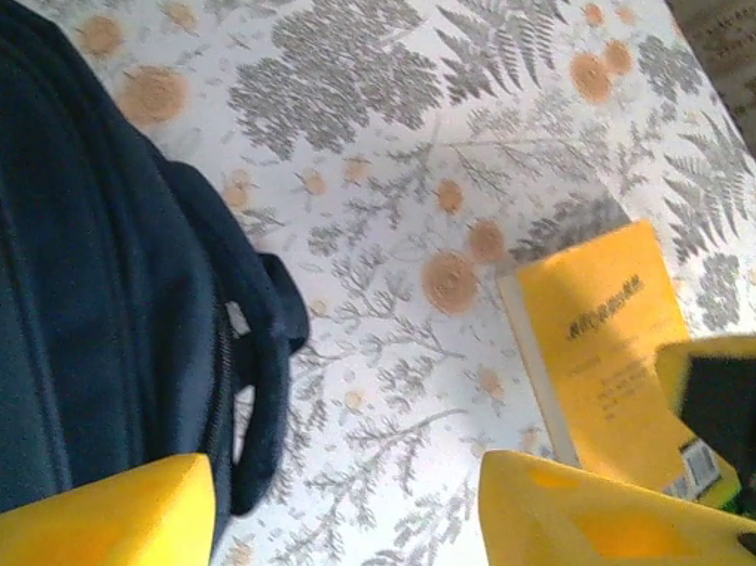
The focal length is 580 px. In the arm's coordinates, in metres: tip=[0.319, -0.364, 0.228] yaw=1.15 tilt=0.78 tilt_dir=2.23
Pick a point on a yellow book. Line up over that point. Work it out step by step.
Yellow book: at (593, 309)
Going straight down, the gripper lands at: (197, 434)
Error right in the picture ≈ 0.271 m
Error up in the picture ≈ 0.065 m
Picture right, in the arm's axes = (cos(yaw), sin(yaw)) = (cos(1.15), sin(1.15)) = (0.408, 0.913)
Picture up, in the arm's axes = (-sin(yaw), cos(yaw)) = (-0.913, 0.408)
Move = error right × picture right + error up × picture up = 0.271 × (0.408, 0.913) + 0.065 × (-0.913, 0.408) = (0.051, 0.274) m
Target = tip + move = (0.319, -0.364) + (0.051, 0.274) = (0.370, -0.090) m
Length of the move = √(0.051² + 0.274²) = 0.279 m
Lined up before the move (within 0.02 m)? 0.279 ≥ 0.02, so no
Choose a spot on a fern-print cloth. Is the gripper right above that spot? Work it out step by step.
Fern-print cloth: at (425, 98)
Going straight down, the gripper lands at: (197, 434)
Error right in the picture ≈ 0.155 m
Error up in the picture ≈ 0.201 m
Picture right, in the arm's axes = (cos(yaw), sin(yaw)) = (cos(1.15), sin(1.15)) = (0.408, 0.913)
Picture up, in the arm's axes = (-sin(yaw), cos(yaw)) = (-0.913, 0.408)
Move = error right × picture right + error up × picture up = 0.155 × (0.408, 0.913) + 0.201 × (-0.913, 0.408) = (-0.120, 0.224) m
Target = tip + move = (0.319, -0.364) + (-0.120, 0.224) = (0.199, -0.140) m
Length of the move = √((-0.120)² + 0.224²) = 0.254 m
Lined up (within 0.02 m)? 0.254 ≥ 0.02, so no
